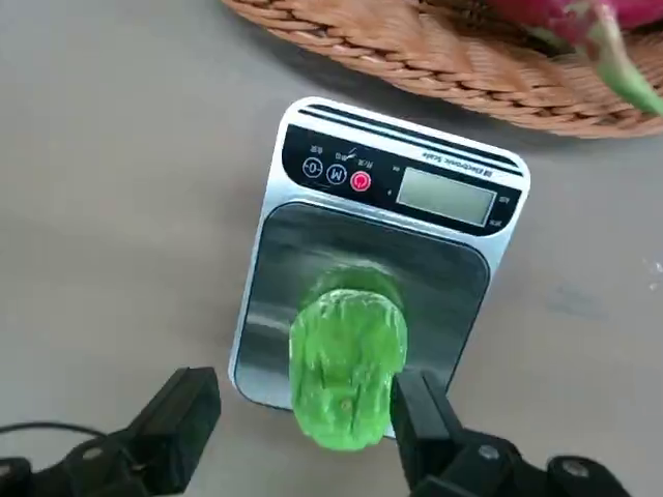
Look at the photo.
Wider than 3.9 cm? I mean the green apple at 347,367.

yes

How distant is the white electronic scale at 388,222 from the green apple at 347,367? (in centimetres)

9.3 cm

Tell me which of the white electronic scale at 388,222 and the green apple at 347,367 sits nearer to the lens.

the green apple

how long the green apple at 347,367 in real life
(in centimetres)

10.1 cm

